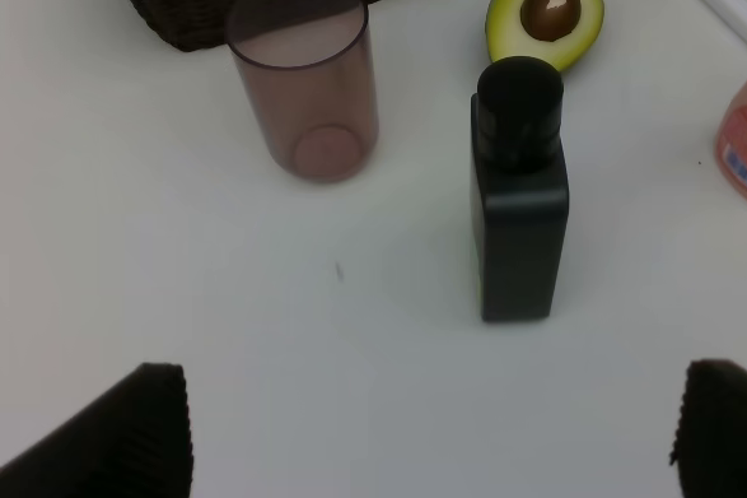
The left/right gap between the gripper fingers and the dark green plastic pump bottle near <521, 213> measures 4 centimetres to the right.
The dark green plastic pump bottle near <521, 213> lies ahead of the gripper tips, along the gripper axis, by 17 centimetres.
